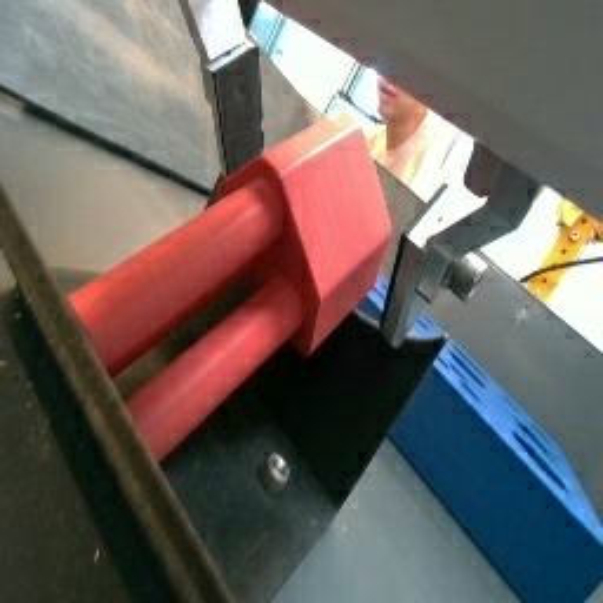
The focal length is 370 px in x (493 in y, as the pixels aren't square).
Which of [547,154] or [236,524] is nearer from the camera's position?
[547,154]

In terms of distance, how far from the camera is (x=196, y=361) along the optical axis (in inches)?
4.19

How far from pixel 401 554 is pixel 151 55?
14.34 inches

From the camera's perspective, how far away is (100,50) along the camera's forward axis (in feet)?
0.962

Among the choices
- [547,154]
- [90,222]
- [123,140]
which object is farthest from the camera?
[123,140]

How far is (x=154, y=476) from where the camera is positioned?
6.5 cm

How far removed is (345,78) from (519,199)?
308.3 cm

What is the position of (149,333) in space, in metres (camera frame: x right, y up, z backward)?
(-0.038, -0.006, -0.096)

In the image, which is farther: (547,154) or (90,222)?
(90,222)

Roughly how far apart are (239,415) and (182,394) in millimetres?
52

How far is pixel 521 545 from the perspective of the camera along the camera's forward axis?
21.4cm

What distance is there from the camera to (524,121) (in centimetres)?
6.5

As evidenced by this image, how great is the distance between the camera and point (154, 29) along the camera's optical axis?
1.146 ft

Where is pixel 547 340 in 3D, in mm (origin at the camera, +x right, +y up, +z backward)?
(337, -39, -485)

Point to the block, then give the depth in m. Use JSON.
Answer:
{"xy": [319, 224], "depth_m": 0.119}

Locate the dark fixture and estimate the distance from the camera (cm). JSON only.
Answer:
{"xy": [307, 495], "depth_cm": 14.3}

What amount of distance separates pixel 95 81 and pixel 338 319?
266 mm

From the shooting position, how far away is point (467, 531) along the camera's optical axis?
229mm

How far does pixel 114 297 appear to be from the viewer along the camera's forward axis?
8.9cm
